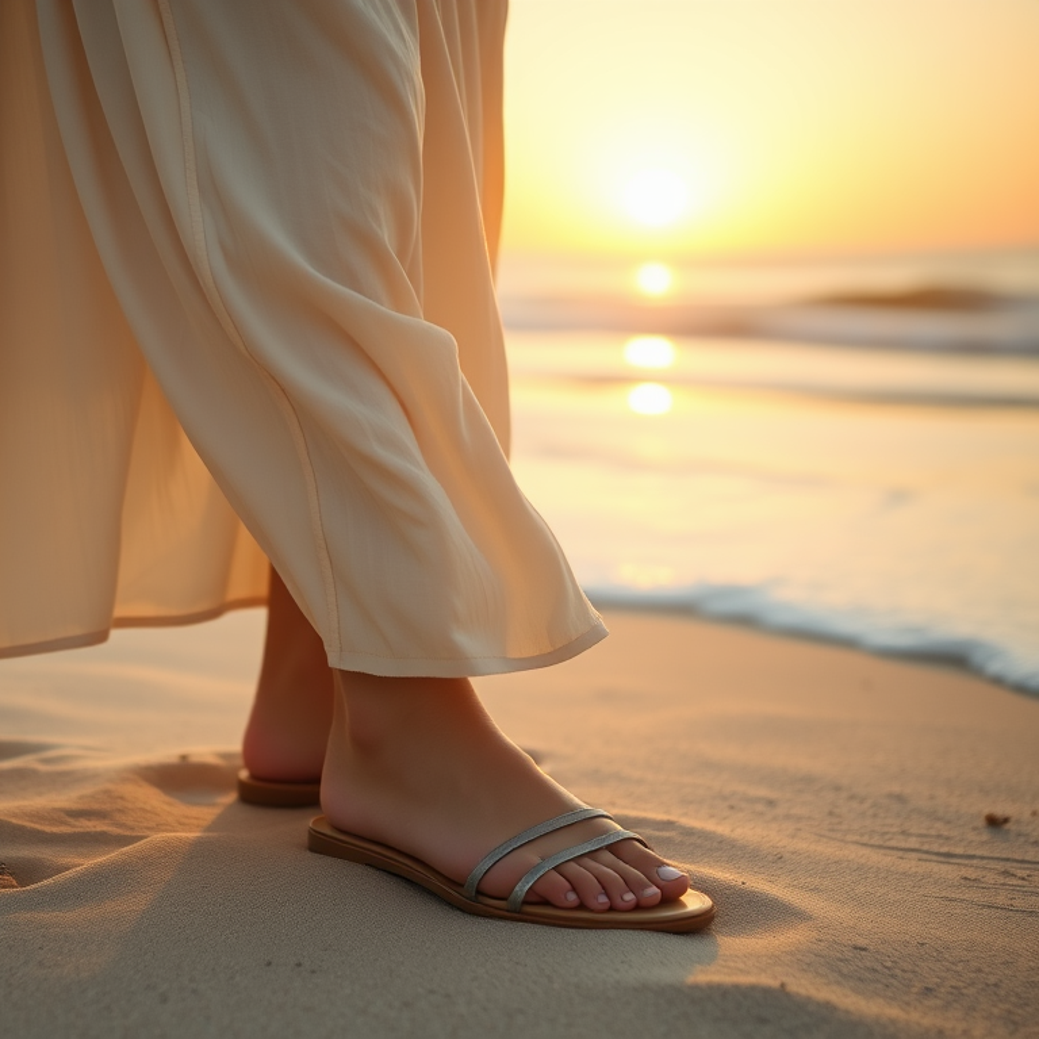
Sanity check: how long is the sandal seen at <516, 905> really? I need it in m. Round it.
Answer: about 0.23 meters
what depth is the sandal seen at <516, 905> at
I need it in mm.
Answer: about 1023 millimeters
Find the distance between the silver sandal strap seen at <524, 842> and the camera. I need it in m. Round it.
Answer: about 1.05 meters
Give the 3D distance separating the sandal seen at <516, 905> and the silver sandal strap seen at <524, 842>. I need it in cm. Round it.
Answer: about 4 centimeters
